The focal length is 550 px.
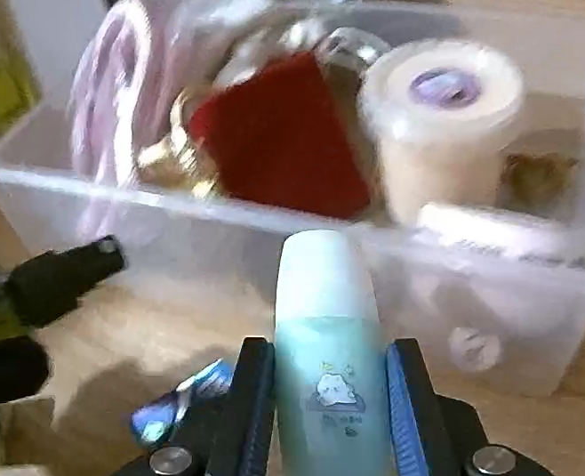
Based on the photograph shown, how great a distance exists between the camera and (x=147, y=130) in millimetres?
218

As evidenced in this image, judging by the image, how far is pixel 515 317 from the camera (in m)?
0.15

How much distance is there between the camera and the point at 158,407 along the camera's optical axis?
20.1 cm

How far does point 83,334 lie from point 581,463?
0.710 ft

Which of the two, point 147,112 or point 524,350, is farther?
point 147,112

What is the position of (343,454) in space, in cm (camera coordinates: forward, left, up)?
(10.4, -1.0, -4.4)

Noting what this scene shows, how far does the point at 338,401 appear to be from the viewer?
0.11 metres

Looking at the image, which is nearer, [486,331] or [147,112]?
[486,331]

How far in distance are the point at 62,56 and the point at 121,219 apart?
0.751 feet

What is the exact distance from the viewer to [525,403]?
0.18 metres

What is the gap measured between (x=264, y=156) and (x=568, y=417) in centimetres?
15.7

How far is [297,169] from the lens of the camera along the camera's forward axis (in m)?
0.23

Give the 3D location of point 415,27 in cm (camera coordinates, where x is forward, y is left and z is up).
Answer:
(25.4, -6.0, 10.4)

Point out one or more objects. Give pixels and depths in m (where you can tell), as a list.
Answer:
- red pouch (279, 137): 0.228 m
- white jar (441, 108): 0.203 m
- small pale teal bottle (329, 369): 0.113 m
- small blue packet (184, 403)

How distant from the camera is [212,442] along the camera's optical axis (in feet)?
0.28

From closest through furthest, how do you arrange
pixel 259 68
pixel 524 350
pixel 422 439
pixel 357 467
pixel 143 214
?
pixel 422 439
pixel 357 467
pixel 524 350
pixel 143 214
pixel 259 68

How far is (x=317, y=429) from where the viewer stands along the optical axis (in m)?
0.11

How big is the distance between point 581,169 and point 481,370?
12.3 centimetres
